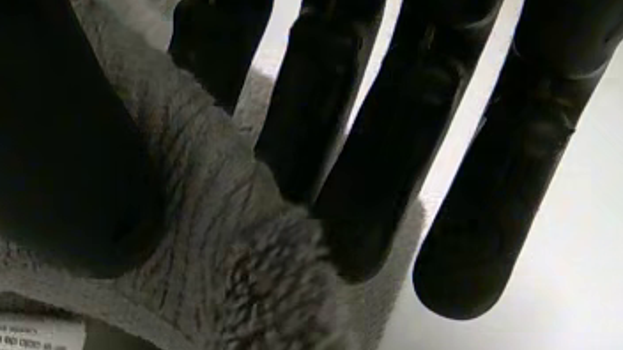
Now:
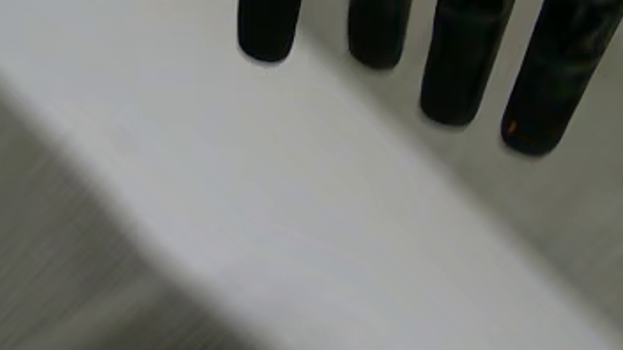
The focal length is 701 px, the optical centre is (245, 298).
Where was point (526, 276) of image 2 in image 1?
out of view
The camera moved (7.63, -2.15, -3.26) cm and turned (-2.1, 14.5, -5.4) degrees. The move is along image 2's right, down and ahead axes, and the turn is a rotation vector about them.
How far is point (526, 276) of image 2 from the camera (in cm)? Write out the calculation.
In image 1: out of view, so can't triangulate
Depth: about 59.1 cm
